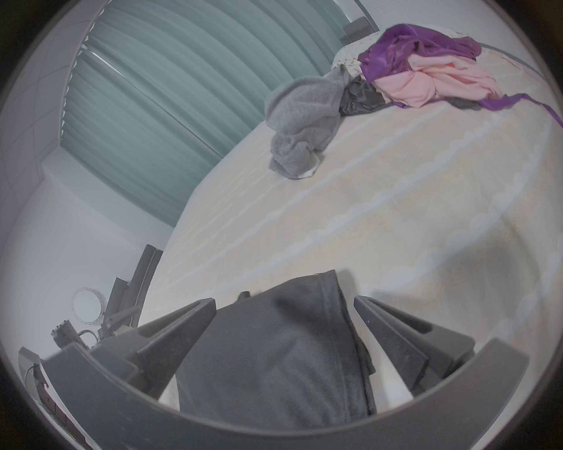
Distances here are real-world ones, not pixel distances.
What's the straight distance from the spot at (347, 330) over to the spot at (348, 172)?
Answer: 177 mm.
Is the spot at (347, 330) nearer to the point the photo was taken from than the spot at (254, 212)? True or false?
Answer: True.
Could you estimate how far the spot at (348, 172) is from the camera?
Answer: 184 mm.
